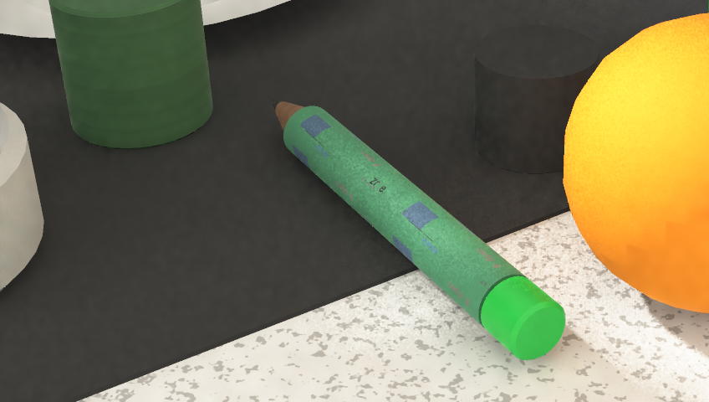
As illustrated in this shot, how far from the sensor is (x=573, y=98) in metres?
0.39

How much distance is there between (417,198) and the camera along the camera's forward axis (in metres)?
0.36

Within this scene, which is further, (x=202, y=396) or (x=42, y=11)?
(x=42, y=11)

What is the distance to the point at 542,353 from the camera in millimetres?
325

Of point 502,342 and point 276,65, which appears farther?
point 276,65

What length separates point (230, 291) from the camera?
1.169 feet

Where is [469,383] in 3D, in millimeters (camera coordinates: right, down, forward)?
(27, 44, 322)

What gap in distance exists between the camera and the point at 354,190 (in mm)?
375

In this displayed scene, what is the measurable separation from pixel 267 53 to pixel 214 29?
0.03m

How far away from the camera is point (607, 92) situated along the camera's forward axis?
319 mm

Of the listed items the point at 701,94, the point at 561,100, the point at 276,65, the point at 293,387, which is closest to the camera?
the point at 701,94

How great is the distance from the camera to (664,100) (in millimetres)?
306

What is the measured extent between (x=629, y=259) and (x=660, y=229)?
14 mm

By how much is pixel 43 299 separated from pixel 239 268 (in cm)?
5.3

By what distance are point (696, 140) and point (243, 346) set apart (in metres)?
0.12

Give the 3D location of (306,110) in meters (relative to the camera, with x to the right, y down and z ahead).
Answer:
(-0.014, -0.027, 0.406)

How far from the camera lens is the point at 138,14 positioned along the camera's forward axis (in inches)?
15.77

